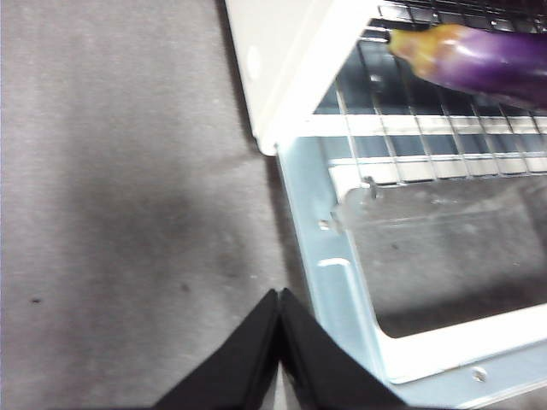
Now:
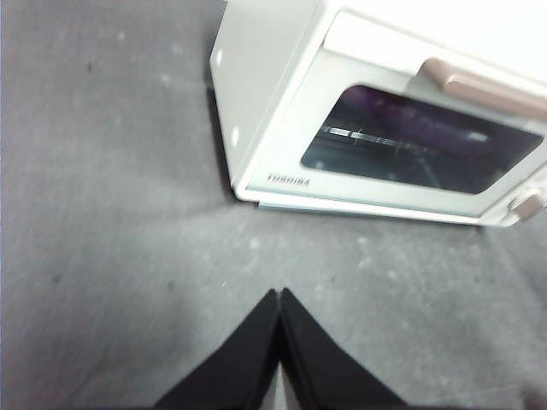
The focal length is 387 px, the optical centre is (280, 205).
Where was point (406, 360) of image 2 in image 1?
hidden
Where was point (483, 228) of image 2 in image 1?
out of view
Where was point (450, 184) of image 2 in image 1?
out of view
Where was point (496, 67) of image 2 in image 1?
out of view
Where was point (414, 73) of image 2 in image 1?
out of view
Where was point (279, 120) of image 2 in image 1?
[321, 51]
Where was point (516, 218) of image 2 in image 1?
out of view
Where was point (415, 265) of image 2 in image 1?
[502, 209]
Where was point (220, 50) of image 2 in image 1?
out of view
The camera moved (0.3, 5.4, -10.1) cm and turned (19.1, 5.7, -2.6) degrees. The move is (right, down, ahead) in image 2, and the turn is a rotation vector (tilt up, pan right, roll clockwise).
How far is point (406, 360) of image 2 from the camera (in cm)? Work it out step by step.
In image 1: hidden, so can't triangulate
Depth ≈ 33.5 cm
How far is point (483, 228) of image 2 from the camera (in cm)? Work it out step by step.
In image 1: out of view, so can't triangulate
Depth ≈ 52.4 cm
